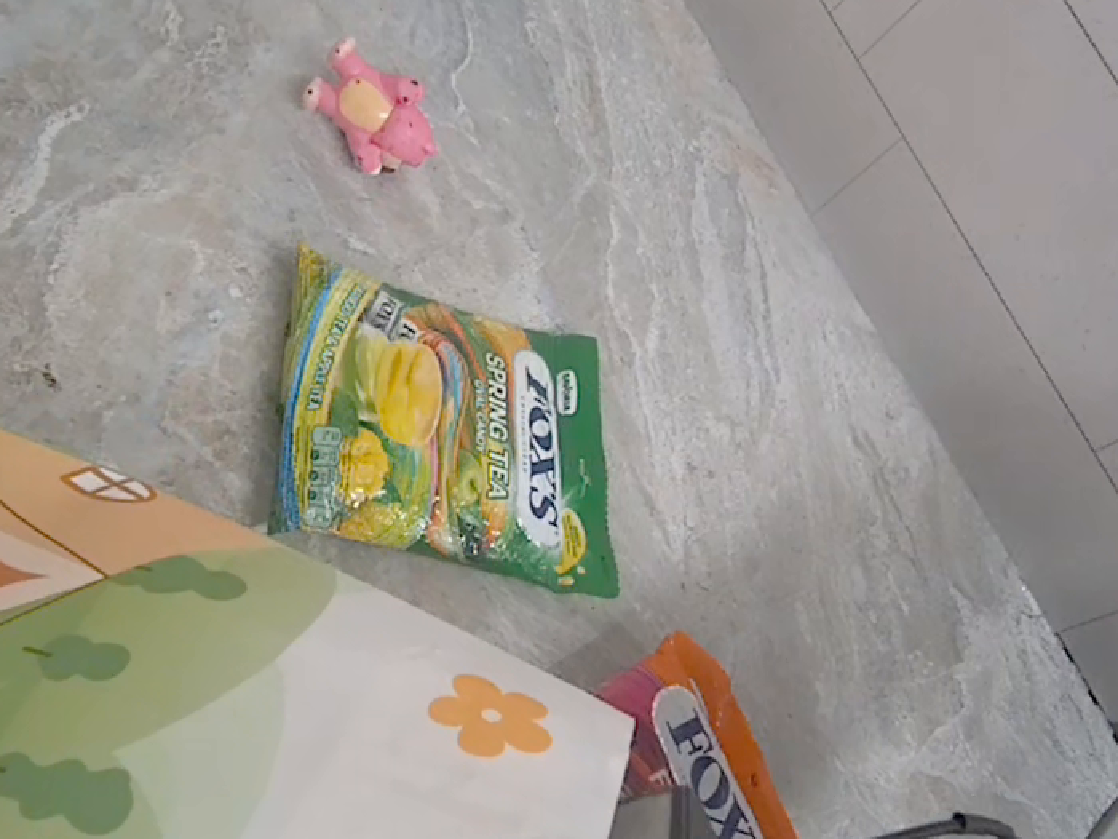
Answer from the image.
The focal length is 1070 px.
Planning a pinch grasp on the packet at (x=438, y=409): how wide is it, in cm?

11.4 centimetres or so.

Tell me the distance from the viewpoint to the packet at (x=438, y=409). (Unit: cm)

The depth is 49.1 centimetres.

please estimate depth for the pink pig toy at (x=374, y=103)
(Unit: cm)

I'd estimate 53.0 centimetres.

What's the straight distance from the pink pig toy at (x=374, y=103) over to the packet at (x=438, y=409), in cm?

About 15.3 centimetres.

